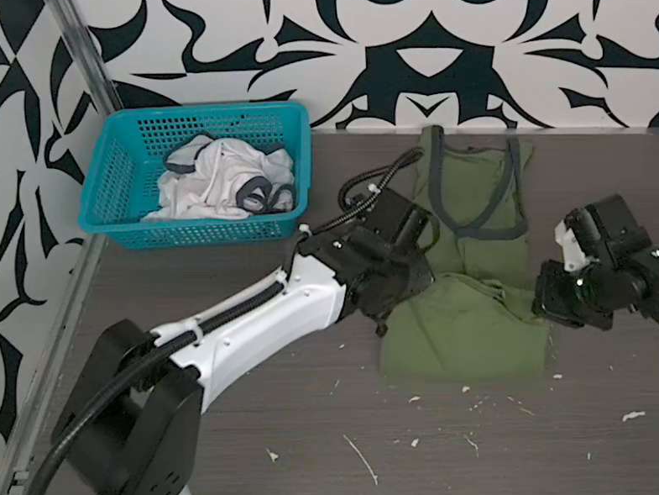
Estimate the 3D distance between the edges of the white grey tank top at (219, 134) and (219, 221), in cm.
13.8
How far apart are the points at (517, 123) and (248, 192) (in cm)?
58.0
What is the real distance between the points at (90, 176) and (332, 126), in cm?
45.3
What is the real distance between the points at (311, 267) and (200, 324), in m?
0.131
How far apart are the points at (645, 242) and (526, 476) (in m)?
0.366
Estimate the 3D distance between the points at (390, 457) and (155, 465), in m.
0.457
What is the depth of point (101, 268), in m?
1.091
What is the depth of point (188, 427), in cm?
46.7
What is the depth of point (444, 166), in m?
1.176
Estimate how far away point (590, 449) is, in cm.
85.3
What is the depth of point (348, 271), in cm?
60.3
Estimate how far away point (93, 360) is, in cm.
47.0
